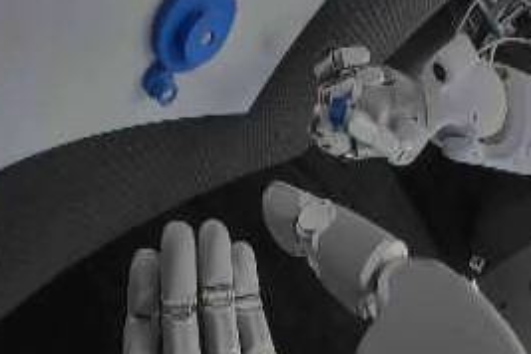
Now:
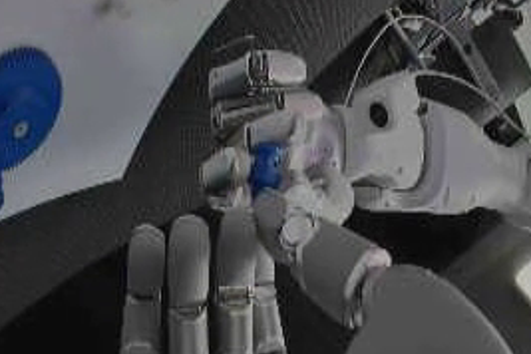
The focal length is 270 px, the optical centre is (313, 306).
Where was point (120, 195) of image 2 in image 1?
[241, 128]
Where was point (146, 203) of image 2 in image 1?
[256, 142]
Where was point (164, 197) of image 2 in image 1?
[270, 140]
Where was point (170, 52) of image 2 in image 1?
[307, 4]
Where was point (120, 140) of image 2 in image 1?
[256, 73]
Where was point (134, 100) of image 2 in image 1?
[274, 40]
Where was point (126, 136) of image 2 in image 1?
[261, 71]
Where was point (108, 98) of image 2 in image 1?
[258, 33]
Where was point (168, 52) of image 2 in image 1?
[306, 3]
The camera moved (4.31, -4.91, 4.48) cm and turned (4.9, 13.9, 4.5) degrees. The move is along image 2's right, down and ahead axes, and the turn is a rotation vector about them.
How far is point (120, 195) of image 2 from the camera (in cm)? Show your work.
Match in image 1: (241, 128)
Lens distortion: too large to triangulate
Depth: about 26.6 cm
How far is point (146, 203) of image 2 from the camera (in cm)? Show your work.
Match in image 1: (256, 142)
Lens distortion: too large to triangulate
Depth: about 34.9 cm
